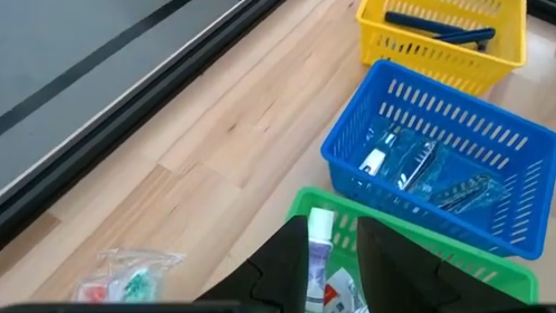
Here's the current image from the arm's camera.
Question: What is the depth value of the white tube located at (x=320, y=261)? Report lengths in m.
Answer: Roughly 0.215 metres

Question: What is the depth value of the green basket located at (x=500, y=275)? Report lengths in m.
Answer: Roughly 0.210 metres

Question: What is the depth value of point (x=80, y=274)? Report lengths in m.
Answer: Roughly 0.254 metres

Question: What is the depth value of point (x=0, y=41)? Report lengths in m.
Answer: Roughly 1.564 metres

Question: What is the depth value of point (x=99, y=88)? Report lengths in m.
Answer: Roughly 1.451 metres

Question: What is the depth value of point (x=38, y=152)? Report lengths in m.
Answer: Roughly 1.292 metres

